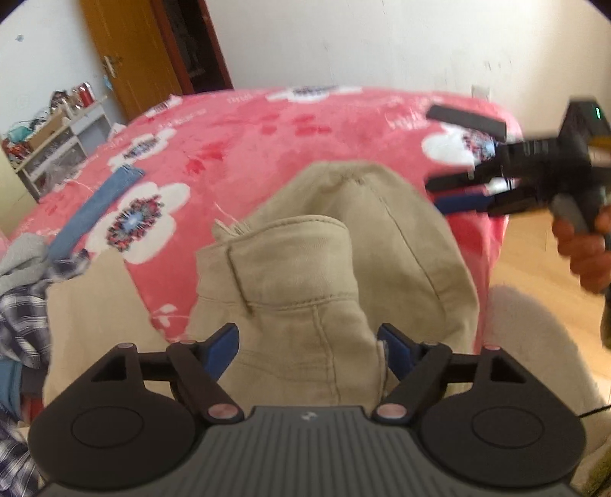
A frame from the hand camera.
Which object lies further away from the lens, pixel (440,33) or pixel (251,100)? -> pixel (440,33)
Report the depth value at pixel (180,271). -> ~0.333 m
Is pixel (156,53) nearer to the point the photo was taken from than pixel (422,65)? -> no
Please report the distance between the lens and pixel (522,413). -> ~0.049 m
